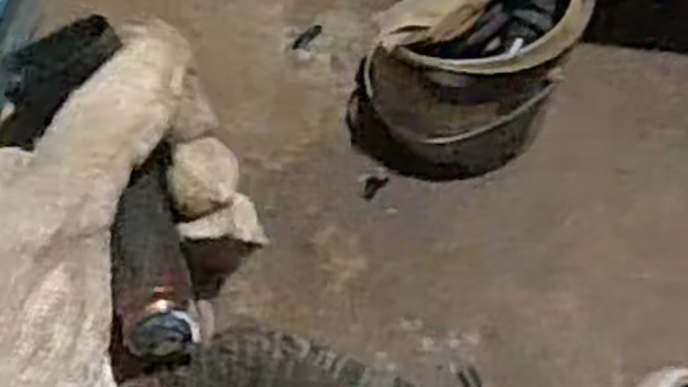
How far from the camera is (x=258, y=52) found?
90.3cm

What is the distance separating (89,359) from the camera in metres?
0.252

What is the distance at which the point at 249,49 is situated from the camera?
0.902 metres

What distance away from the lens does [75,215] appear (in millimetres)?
253

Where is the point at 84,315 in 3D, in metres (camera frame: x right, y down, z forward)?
(-0.061, 0.029, 0.250)

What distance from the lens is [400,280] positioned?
85.0 centimetres

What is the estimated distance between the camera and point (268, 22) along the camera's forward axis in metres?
0.930

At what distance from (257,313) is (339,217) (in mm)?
109

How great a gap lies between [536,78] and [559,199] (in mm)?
135

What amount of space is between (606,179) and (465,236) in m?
0.138

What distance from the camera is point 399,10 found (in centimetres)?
88.3

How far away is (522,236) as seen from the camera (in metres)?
0.892

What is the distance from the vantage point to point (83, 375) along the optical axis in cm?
25.1

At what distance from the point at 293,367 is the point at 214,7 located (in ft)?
2.279

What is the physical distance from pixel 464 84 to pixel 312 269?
0.607ft

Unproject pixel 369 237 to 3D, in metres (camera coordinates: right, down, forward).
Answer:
(0.019, 0.035, 0.859)

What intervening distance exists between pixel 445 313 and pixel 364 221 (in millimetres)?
96

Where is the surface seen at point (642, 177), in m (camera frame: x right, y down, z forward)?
(0.251, -0.015, 0.928)
